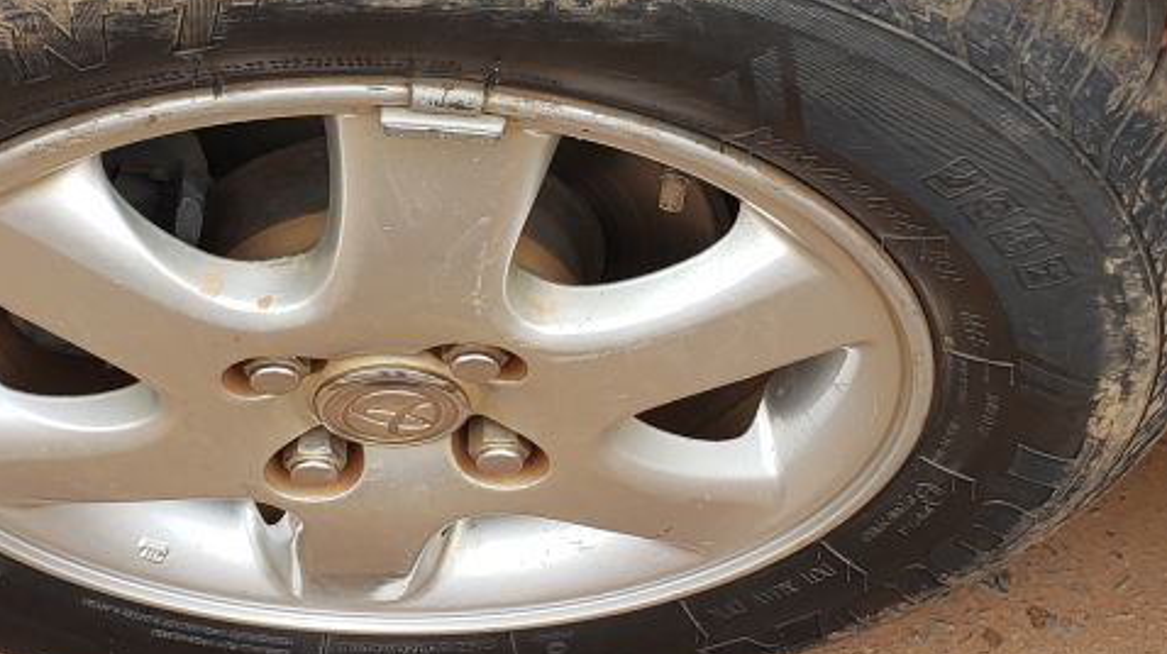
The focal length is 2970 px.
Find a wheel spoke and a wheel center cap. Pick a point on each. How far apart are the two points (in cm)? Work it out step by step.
Wheel spoke: at (64, 428), depth ~ 109.0 cm
Wheel center cap: at (391, 406), depth ~ 106.8 cm
Gap in the image plane ~ 12.1 cm
Depth gap = 109.0 - 106.8 = 2.2 cm
Total distance = sqrt(gap in the image plane**2 + depth gap**2) = sqrt(12.1**2 + 2.2**2) = 12.3 cm
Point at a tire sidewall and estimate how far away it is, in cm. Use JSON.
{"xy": [423, 15], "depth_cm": 93.4}
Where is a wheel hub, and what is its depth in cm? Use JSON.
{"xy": [426, 440], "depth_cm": 109.5}
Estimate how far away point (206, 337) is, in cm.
103.5
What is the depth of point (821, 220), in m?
1.00
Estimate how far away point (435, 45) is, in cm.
94.4
